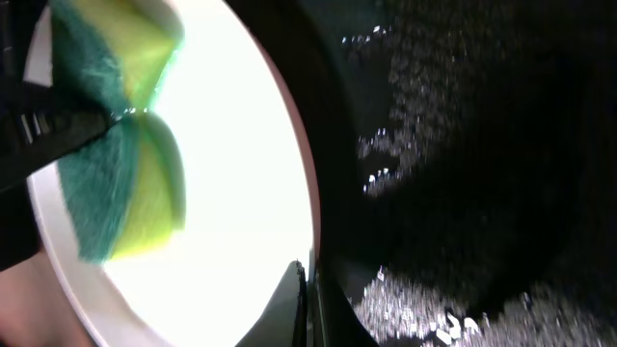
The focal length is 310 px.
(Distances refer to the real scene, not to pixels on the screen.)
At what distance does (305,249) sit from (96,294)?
0.136 metres

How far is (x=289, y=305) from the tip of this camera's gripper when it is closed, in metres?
0.029

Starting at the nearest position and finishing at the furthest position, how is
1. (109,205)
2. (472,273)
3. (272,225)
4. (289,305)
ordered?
(289,305), (472,273), (272,225), (109,205)

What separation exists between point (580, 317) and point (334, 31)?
3.97 inches

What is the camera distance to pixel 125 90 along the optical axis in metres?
0.135

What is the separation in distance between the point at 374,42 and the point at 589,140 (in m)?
0.057

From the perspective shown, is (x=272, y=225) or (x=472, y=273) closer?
(x=472, y=273)

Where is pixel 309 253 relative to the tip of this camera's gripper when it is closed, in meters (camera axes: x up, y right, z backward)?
(0.009, 0.002, -0.005)

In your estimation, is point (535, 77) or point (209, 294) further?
point (209, 294)

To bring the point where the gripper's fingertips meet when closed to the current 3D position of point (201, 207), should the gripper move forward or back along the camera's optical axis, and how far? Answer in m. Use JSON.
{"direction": "forward", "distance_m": 0.037}

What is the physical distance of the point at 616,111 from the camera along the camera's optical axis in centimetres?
6.7

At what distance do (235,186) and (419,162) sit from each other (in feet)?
0.222

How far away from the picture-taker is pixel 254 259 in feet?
0.389

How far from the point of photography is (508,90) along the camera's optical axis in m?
0.076

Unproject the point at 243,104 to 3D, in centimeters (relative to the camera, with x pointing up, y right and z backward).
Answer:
(2.4, -2.2, -11.3)

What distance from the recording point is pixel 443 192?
0.088 m

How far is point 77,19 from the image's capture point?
0.126 meters

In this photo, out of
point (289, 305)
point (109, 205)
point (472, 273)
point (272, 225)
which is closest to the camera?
point (289, 305)

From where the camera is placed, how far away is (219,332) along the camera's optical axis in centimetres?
13.3

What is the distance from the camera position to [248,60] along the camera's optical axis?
0.356ft

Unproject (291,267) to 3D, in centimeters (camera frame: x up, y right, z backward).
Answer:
(-2.6, -0.4, -8.6)

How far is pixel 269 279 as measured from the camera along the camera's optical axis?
0.116m

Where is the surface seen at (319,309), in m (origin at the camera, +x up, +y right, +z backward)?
(-0.029, 0.003, -0.066)

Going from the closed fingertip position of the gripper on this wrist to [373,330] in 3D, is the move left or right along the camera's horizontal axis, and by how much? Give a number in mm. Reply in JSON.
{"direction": "right", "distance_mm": 24}

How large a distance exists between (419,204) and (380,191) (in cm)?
1.2
